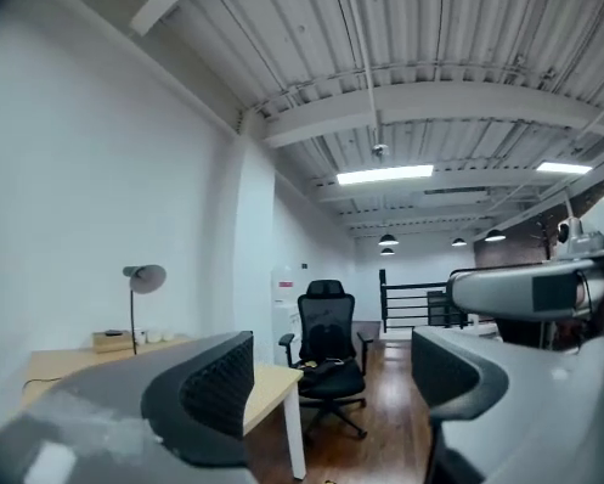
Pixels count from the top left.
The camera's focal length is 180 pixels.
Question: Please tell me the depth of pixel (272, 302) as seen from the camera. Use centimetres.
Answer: 206 centimeters

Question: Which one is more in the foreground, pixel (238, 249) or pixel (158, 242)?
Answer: pixel (158, 242)

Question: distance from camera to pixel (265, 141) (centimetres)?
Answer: 190 centimeters

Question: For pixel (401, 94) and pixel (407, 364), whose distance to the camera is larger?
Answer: pixel (407, 364)

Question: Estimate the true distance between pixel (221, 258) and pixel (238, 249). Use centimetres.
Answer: 17 centimeters

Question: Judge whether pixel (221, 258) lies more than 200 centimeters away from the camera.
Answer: no

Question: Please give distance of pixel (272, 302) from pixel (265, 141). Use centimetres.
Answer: 181 centimeters

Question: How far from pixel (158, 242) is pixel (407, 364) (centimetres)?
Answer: 288 centimeters

